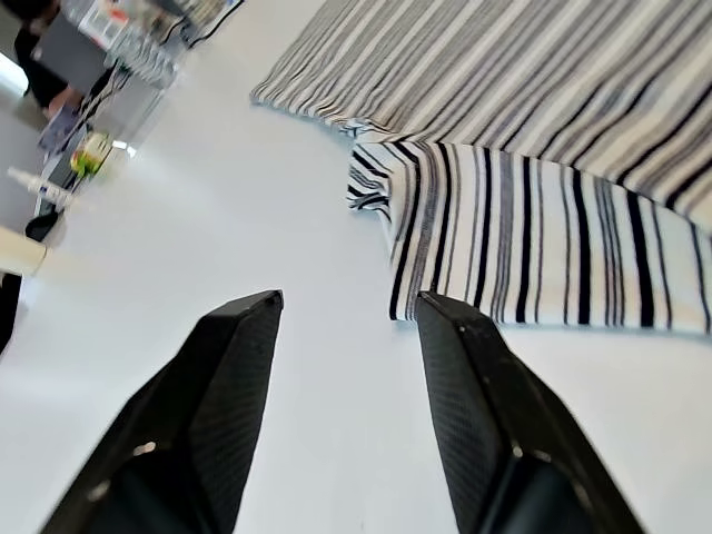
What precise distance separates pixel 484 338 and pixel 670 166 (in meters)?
0.13

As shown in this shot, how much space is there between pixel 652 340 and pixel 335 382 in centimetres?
13.3

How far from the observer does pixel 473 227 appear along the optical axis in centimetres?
16.5

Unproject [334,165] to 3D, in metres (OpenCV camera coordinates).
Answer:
(-0.018, -0.090, 0.249)

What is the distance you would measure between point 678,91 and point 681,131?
0.070ft

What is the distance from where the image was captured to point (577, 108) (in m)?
0.16

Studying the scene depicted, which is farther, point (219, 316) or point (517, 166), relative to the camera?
point (517, 166)

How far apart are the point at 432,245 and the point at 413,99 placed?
0.401 ft

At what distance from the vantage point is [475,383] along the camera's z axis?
0.06m

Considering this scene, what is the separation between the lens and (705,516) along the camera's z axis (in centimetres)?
9.3

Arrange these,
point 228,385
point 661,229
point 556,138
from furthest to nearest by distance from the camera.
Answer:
point 556,138
point 661,229
point 228,385

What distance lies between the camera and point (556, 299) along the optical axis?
13.5 cm

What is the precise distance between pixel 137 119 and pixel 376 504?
0.80m

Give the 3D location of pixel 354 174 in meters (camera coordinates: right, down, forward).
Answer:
(-0.003, -0.073, 0.220)

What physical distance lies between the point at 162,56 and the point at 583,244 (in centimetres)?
75.9

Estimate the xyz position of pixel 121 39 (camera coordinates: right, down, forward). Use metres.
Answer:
(-0.401, -0.417, 0.563)

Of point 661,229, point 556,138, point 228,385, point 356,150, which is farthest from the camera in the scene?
point 356,150

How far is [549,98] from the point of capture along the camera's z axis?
0.571 feet

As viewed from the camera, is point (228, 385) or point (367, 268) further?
point (367, 268)

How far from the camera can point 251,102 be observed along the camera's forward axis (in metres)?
0.38

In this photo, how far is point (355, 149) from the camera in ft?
0.74

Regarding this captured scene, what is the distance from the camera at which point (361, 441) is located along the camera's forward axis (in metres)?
0.16

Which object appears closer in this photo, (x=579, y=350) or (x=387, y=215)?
(x=579, y=350)
